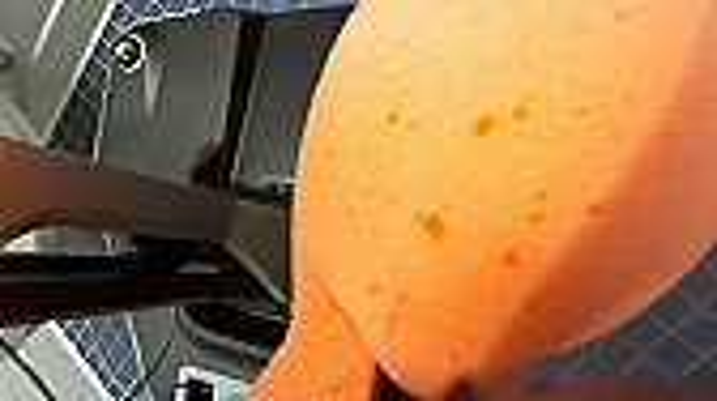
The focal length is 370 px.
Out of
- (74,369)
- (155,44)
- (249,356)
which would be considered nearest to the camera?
(249,356)

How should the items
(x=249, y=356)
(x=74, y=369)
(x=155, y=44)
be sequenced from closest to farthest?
1. (x=249, y=356)
2. (x=155, y=44)
3. (x=74, y=369)

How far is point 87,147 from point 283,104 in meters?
0.77

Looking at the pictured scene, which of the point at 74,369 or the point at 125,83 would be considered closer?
the point at 125,83

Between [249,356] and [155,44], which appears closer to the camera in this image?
[249,356]

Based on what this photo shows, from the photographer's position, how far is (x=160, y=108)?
1.693 feet

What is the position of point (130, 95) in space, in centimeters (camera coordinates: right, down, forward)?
(-31.3, -15.5, 53.3)

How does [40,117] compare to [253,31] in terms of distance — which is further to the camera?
[40,117]

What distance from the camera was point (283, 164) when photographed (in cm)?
47.3

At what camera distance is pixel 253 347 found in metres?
0.40

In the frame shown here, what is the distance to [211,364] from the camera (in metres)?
0.45

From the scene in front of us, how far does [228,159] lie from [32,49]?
0.75m

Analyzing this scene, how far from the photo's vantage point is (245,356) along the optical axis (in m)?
0.43

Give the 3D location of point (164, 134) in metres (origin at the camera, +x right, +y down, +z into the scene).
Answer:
(-0.252, -0.095, 0.510)

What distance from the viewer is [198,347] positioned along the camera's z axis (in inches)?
17.90

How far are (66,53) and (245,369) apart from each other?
3.088 feet

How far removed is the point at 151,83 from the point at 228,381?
412mm

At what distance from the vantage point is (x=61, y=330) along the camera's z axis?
0.97 meters

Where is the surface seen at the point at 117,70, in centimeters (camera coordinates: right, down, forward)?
(-33.7, -19.5, 54.0)

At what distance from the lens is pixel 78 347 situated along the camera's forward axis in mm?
941

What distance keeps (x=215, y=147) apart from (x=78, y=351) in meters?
0.83

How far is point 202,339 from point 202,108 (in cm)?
29.3

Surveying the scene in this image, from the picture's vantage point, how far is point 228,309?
1.559 ft
